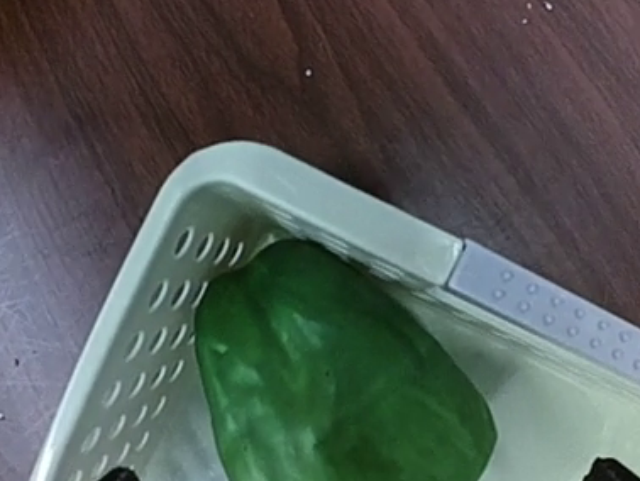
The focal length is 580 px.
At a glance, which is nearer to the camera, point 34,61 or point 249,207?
point 249,207

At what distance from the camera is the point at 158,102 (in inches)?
8.39

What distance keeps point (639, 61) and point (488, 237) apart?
0.324ft

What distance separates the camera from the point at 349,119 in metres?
0.207

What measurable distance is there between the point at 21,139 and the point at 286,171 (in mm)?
154

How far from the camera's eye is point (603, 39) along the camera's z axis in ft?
0.662

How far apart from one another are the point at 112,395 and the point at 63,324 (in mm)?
84

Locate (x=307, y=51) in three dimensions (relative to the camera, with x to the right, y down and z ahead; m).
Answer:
(-0.005, -0.071, 0.210)

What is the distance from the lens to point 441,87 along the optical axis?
0.674 feet

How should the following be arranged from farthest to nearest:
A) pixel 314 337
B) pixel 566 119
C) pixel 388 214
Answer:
pixel 566 119
pixel 314 337
pixel 388 214

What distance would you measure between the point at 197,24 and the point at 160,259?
4.85 inches

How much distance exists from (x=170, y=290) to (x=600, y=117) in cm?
16.8

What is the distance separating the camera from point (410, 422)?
5.27 inches

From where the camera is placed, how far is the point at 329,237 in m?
0.135

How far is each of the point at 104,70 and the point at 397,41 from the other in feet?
0.387

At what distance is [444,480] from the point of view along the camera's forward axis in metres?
0.132

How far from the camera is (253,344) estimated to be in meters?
0.146

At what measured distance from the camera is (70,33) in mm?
218

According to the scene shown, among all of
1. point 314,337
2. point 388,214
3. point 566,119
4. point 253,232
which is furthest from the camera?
point 566,119

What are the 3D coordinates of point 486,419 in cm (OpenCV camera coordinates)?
(4.3, 4.7, 14.1)

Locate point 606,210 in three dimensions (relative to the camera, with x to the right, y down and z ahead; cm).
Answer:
(10.8, -1.0, 19.9)

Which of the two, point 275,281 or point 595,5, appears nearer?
point 275,281

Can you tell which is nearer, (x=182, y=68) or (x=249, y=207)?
(x=249, y=207)
